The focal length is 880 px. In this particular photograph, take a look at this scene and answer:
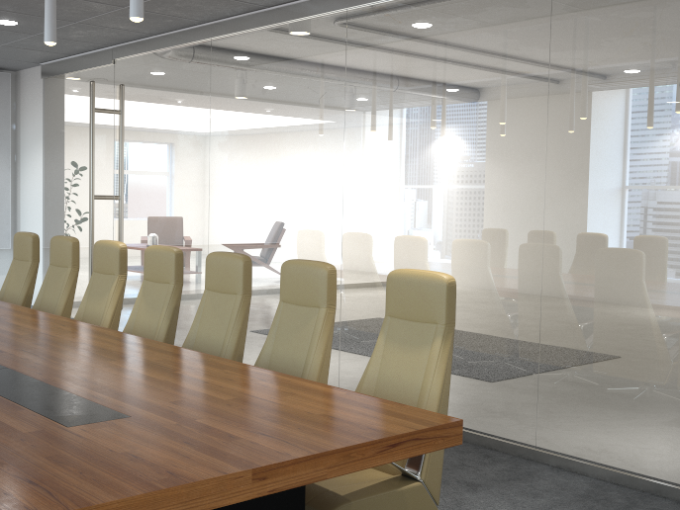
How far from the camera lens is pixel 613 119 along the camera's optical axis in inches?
218

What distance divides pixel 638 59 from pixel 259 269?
4.09m

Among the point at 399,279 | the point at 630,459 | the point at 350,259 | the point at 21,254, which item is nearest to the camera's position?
the point at 399,279

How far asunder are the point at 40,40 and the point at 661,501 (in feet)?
26.4

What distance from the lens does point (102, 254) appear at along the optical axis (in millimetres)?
6818

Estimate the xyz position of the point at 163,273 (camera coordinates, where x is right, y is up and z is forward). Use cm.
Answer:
(-124, -13, 616)

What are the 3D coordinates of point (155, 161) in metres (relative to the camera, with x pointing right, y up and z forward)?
(-2.02, 1.03, 9.61)

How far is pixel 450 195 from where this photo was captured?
6.52m

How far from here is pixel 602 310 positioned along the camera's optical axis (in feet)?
18.5

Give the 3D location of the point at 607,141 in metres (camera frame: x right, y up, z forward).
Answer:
(1.69, 0.72, 5.57)

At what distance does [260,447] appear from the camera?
3031 mm

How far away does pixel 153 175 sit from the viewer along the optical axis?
9643mm

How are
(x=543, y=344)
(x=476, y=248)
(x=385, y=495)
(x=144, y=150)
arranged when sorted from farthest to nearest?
(x=144, y=150)
(x=476, y=248)
(x=543, y=344)
(x=385, y=495)

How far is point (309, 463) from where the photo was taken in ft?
9.69

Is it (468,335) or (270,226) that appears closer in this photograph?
(468,335)

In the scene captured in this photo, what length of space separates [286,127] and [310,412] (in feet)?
15.6

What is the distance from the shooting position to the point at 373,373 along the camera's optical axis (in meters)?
4.60

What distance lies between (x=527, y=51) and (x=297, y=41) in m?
2.49

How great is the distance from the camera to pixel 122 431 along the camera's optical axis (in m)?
3.19

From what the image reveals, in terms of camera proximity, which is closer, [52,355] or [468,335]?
[52,355]

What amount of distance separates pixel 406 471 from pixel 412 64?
3.68m

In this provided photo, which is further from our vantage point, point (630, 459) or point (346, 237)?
point (346, 237)

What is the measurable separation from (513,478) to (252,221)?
3.75m
